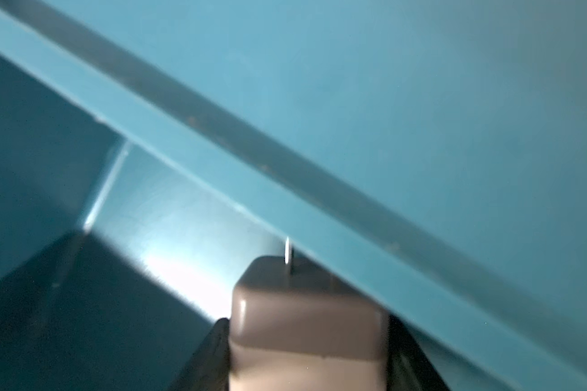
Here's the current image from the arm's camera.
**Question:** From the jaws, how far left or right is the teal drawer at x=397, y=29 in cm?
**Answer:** Right by 1.4 cm.

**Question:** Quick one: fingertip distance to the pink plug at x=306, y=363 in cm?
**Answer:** 2.5 cm.

